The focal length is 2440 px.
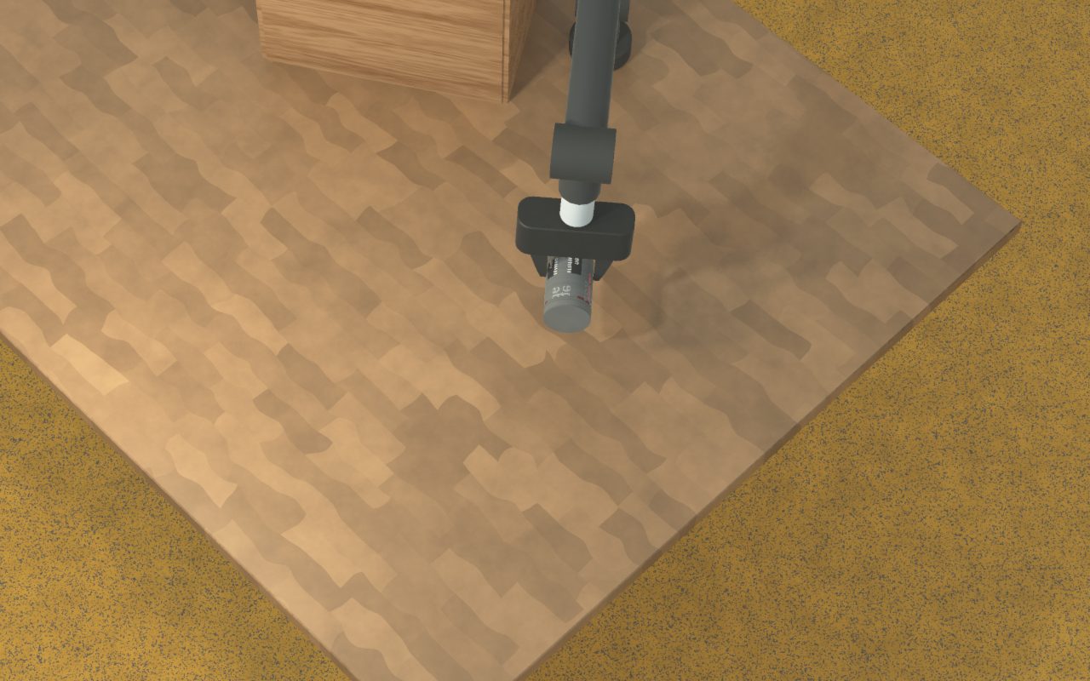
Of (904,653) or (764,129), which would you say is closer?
(764,129)

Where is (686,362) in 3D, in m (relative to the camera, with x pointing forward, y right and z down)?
(3.327, 0.193, 0.030)

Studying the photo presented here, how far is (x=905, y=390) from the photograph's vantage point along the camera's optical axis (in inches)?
170.77

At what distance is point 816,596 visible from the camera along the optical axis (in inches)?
162.12

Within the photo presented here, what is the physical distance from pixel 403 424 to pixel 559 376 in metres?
0.223

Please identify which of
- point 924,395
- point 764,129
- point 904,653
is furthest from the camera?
point 924,395

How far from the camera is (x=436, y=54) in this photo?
137.22 inches

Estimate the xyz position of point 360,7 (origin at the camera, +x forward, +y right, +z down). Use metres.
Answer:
(3.433, -0.259, -0.469)

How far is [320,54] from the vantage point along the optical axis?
11.625ft

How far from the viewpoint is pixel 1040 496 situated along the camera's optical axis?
4231 mm

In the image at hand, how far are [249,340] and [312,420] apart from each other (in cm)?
15.5

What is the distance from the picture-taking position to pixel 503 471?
10.596 feet

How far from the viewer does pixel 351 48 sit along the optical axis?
3.518 metres

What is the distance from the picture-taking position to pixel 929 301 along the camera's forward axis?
11.121 feet

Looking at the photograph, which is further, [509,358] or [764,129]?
[764,129]

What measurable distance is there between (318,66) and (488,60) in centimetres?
26.9

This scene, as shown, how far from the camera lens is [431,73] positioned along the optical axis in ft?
11.569

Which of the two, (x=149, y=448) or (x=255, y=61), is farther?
(x=255, y=61)

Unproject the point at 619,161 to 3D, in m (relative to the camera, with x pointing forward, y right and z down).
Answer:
(3.503, 0.107, -0.257)

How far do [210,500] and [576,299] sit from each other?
54.7 cm

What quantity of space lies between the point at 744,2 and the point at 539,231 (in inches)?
70.83

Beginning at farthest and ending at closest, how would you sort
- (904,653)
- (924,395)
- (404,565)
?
(924,395) > (904,653) > (404,565)

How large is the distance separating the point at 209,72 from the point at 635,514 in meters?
0.944
